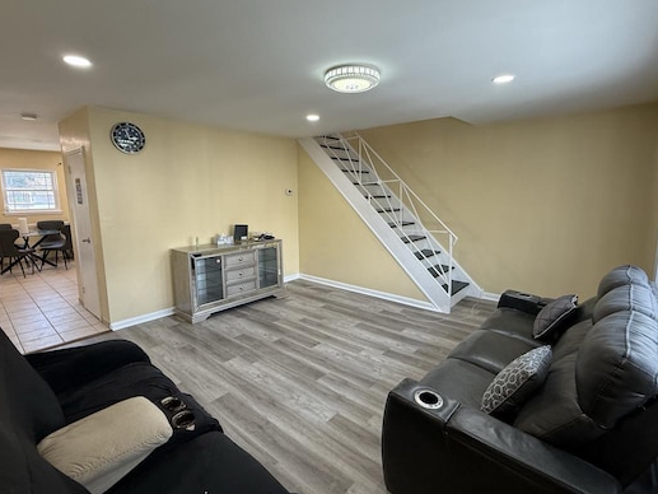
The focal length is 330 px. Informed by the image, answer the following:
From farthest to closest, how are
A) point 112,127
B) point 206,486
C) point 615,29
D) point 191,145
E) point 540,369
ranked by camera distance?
point 191,145, point 112,127, point 615,29, point 540,369, point 206,486

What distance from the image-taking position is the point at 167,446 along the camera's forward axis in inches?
54.6

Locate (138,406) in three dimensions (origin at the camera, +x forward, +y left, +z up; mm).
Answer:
(1394, 805, -671)

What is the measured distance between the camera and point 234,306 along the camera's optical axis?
4311mm

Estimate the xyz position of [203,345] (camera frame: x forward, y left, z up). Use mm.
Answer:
(3320, 1272, -990)

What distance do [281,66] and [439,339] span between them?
2.90 metres

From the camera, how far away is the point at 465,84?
8.62 feet

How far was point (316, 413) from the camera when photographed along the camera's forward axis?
2.33 m

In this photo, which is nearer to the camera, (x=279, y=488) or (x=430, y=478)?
(x=279, y=488)

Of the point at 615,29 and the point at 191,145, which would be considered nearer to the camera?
the point at 615,29

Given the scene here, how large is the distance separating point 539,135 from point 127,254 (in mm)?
5028

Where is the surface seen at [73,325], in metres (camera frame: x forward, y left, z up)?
(3.83, 2.98, -0.91)

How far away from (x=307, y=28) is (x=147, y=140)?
2794 mm

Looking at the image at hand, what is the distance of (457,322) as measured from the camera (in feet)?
12.5

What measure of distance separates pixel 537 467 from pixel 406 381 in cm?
60

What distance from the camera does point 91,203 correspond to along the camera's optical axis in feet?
11.6

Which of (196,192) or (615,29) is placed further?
(196,192)

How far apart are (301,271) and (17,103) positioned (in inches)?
162

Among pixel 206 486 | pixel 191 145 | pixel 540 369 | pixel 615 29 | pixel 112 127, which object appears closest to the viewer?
pixel 206 486

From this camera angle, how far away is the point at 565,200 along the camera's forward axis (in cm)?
384

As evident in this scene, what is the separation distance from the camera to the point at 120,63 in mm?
2159

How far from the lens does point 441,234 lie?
497 centimetres

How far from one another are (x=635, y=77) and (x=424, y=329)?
111 inches
